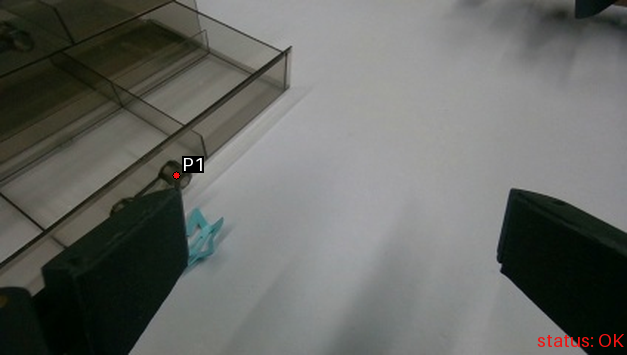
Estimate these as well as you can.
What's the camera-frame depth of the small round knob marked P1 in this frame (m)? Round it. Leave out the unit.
0.14
